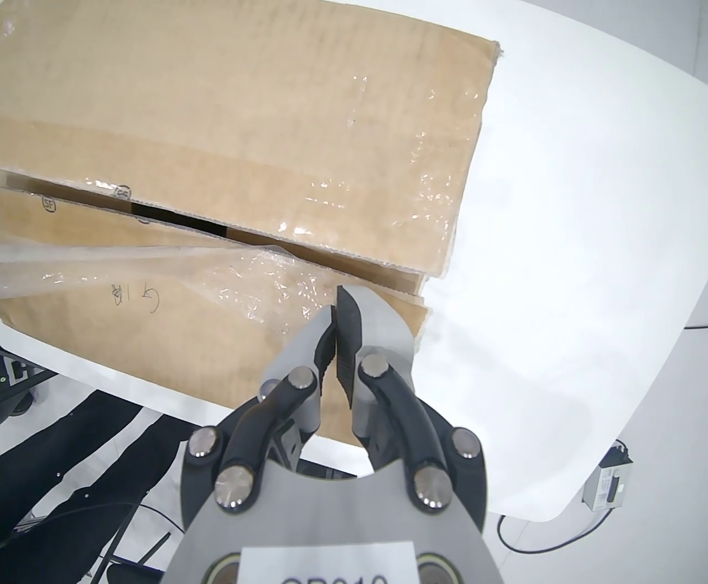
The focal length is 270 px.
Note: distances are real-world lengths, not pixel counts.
Question: Measure the straight-line distance from pixel (174, 88) to pixel (202, 135).
Answer: about 3.1 cm

Question: I'm trying to tell which is farther from the camera, pixel (169, 51) or pixel (415, 457).
Answer: pixel (169, 51)

Question: Where along the depth axis is pixel (146, 180), counting from the camera?
Answer: about 13.1 cm

Question: How far away does pixel (202, 135) sit from the point where this was shot?
Answer: about 13.0 cm

